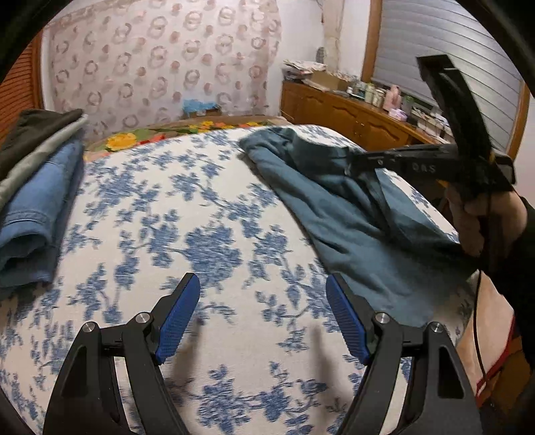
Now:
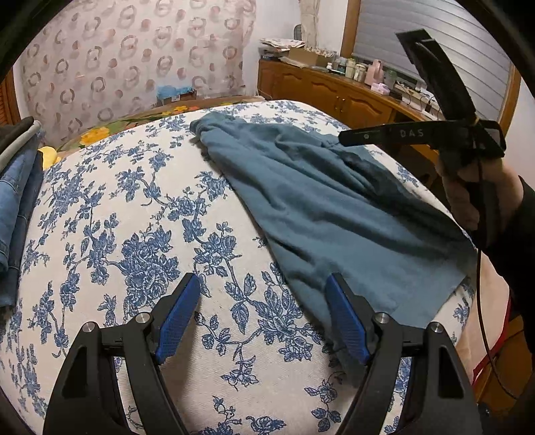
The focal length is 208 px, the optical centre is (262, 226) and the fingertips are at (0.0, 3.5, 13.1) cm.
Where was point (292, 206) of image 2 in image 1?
[331, 216]
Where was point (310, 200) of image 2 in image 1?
[344, 213]
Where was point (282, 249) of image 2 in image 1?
[326, 247]
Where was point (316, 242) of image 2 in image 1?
[351, 244]
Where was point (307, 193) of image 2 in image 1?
[342, 207]
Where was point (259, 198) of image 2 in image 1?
[306, 208]
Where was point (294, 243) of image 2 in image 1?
[336, 243]
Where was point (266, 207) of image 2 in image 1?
[311, 215]
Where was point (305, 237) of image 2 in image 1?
[343, 240]
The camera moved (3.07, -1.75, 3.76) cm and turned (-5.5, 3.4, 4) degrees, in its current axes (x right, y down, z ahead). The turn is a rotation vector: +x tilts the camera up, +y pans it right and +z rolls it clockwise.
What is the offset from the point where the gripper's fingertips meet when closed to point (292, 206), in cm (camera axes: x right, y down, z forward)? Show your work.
In image 1: (331, 216)
Lens distortion: too large to triangulate
Depth by eye ≈ 16.3 cm
Right of the camera = (x - centre x) × depth / focal length = (292 - 262) × 16.3 / 208 = 2.4 cm
Down from the camera = (y - centre y) × depth / focal length = (206 - 226) × 16.3 / 208 = -1.6 cm
Offset = (right, down, depth) - fingertips = (2.4, -1.6, 16.3) - (0.0, 3.5, 13.1) = (2.4, -5.1, 3.2) cm
If I closed now, would that point be between the fingertips? no
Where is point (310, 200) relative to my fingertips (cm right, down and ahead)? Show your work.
In image 1: (344, 213)
Lens distortion: too large to triangulate
Depth by eye ≈ 16.3 cm
Right of the camera = (x - centre x) × depth / focal length = (310 - 262) × 16.3 / 208 = 3.8 cm
Down from the camera = (y - centre y) × depth / focal length = (200 - 226) × 16.3 / 208 = -2.0 cm
Offset = (right, down, depth) - fingertips = (3.8, -2.0, 16.3) - (0.0, 3.5, 13.1) = (3.8, -5.5, 3.2) cm
If I closed now, would that point be between the fingertips? no
